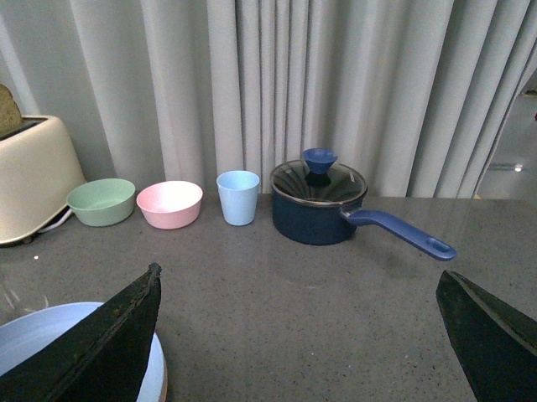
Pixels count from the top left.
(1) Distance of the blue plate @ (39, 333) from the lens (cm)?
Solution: ~37.9cm.
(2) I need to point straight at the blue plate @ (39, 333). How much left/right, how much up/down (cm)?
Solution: Left by 27.2cm and down by 24.8cm.
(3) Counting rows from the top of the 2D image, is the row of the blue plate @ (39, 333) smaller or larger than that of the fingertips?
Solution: Larger.
